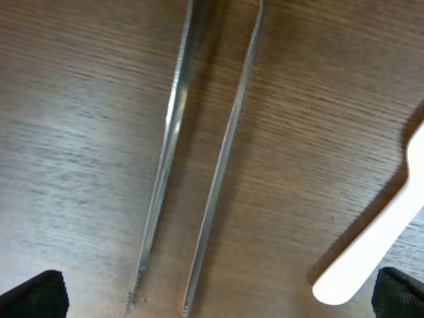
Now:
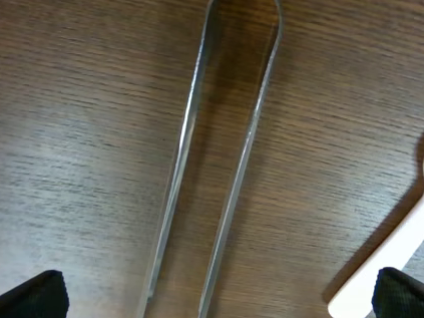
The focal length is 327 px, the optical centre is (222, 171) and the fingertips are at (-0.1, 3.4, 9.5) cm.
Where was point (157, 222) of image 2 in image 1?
[149, 196]
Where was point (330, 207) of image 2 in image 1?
[316, 189]
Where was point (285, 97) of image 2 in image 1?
[272, 77]
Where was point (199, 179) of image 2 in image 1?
[190, 154]
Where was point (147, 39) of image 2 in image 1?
[142, 15]
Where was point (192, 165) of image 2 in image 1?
[184, 140]
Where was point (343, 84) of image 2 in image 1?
[329, 67]
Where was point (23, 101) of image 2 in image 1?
[26, 71]
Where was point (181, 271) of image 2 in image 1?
[173, 245]
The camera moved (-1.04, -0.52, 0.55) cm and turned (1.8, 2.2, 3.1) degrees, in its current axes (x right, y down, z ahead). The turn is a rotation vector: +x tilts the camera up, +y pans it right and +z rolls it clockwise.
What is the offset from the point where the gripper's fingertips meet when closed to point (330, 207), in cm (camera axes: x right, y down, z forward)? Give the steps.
In image 1: (316, 189)
Lens distortion: small
Corrected for the turn = (316, 189) rotated by (-1.8, -2.2, -3.1) degrees = (304, 194)
Shift in x = 304 - 330 = -26 px
Pixels from centre = 304 - 222 = 82 px
Depth = (focal length * move right - pixels from centre * move ahead) / shift = (327 * (-1.04) - 82 * 0.55) / (-26) = (-340.08 - 45.1) / (-26) = -385.18 / (-26) = 14.8 cm
Right of the camera = (x - centre x) * depth / focal length = (330 - 222) * 14.8 / 327 = 4.9 cm
Down from the camera = (y - centre y) * depth / focal length = (207 - 171) * 14.8 / 327 = 1.6 cm
Offset = (right, down, depth) - fingertips = (4.9, 1.6, 14.8) - (-0.1, 3.4, 9.5) = (5.0, -1.8, 5.3) cm
Is that point where the fingertips would close? no
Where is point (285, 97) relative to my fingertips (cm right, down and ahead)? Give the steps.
In image 1: (272, 77)
Lens distortion: small
Corrected for the turn = (272, 77) rotated by (-1.8, -2.2, -3.1) degrees = (254, 86)
Shift in x = 254 - 285 = -31 px
Pixels from centre = 254 - 222 = 32 px
Depth = (focal length * move right - pixels from centre * move ahead) / shift = (327 * (-1.04) - 32 * 0.55) / (-31) = (-340.08 - 17.6) / (-31) = -357.68 / (-31) = 11.5 cm
Right of the camera = (x - centre x) * depth / focal length = (285 - 222) * 11.5 / 327 = 2.2 cm
Down from the camera = (y - centre y) * depth / focal length = (97 - 171) * 11.5 / 327 = -2.6 cm
Offset = (right, down, depth) - fingertips = (2.2, -2.6, 11.5) - (-0.1, 3.4, 9.5) = (2.3, -6.0, 2.0) cm
Is that point where the fingertips would close? no
